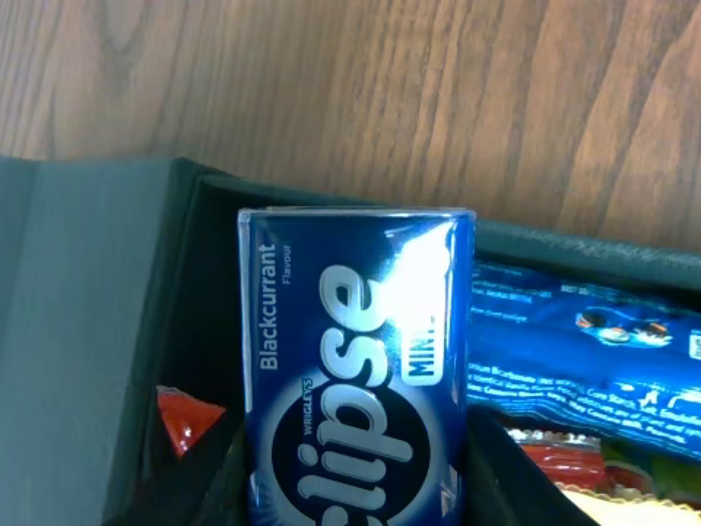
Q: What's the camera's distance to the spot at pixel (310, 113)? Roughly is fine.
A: 198mm
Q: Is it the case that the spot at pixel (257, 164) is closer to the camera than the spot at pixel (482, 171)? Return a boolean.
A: false
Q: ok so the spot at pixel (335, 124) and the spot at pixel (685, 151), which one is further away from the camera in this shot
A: the spot at pixel (335, 124)
